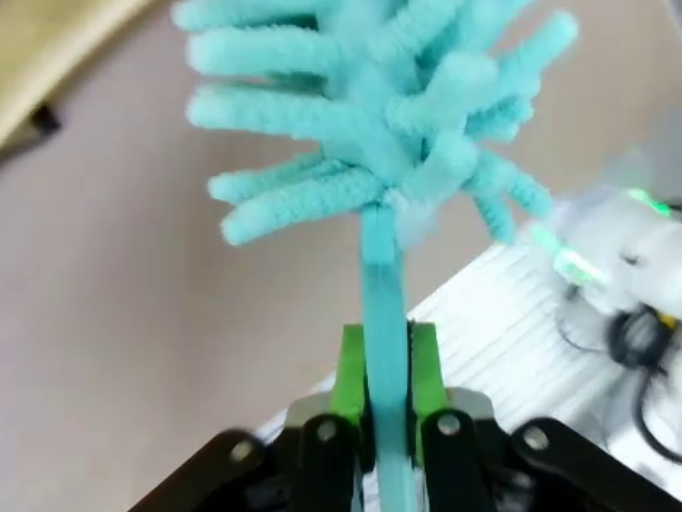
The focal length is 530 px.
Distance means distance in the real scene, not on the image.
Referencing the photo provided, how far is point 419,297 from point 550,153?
0.22 meters

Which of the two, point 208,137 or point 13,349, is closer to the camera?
point 208,137

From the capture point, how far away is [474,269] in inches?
29.28

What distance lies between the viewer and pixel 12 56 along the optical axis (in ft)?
0.95

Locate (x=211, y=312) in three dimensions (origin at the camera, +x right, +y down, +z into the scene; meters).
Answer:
(-0.138, 0.060, 0.551)

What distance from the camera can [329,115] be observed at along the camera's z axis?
0.361ft

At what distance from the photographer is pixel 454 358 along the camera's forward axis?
796mm

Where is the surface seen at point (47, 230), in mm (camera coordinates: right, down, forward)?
(-305, -23, 489)

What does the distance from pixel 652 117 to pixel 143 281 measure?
0.61 m

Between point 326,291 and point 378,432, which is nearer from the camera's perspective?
point 378,432

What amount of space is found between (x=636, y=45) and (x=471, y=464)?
594 millimetres

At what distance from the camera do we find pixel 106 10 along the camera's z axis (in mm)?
292

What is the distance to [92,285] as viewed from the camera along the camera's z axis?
51.8 cm

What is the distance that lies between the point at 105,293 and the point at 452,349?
50.8cm

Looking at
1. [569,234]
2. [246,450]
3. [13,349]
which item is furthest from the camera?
[569,234]

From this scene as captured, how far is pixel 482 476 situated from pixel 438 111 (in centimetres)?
7.3

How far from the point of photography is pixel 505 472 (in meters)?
0.10

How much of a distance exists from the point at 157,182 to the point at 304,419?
0.43m

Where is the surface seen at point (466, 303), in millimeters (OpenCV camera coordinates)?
(183, 71, 762)

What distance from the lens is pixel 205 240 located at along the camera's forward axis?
522 millimetres

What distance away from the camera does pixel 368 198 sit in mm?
120

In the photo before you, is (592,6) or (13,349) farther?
(13,349)

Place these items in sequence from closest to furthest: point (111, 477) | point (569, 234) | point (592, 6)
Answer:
point (592, 6) < point (111, 477) < point (569, 234)
